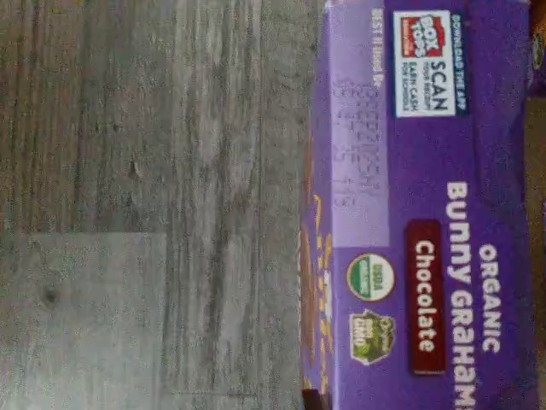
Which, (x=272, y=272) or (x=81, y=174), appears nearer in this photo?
(x=272, y=272)

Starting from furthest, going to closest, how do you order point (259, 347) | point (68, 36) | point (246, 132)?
1. point (68, 36)
2. point (246, 132)
3. point (259, 347)

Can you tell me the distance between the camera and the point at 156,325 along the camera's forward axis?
408 millimetres

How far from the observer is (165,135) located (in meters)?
0.432

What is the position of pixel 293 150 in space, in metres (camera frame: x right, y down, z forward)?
(0.010, -0.052, 0.419)

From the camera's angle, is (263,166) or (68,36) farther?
(68,36)

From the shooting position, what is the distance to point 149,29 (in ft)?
1.468

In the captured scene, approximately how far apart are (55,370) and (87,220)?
0.396 feet

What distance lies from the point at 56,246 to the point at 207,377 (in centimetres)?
16.5

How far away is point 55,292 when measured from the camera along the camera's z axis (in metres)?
0.421

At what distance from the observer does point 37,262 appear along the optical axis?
0.426 metres

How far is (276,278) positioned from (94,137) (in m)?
0.196

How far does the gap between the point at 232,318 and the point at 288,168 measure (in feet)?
0.417

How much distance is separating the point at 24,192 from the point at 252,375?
0.244 m

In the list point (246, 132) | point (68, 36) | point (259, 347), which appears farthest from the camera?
point (68, 36)

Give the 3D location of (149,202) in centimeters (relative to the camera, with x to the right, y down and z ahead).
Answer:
(-10.8, -1.0, 42.4)

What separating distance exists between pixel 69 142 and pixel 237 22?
175 millimetres

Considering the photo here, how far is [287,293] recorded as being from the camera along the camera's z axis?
0.402 meters

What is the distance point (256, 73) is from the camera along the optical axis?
43.2 cm

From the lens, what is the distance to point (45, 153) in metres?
0.440

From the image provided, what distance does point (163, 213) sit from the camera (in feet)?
1.382

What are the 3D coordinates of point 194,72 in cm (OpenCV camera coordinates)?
(-7.2, -12.0, 43.7)
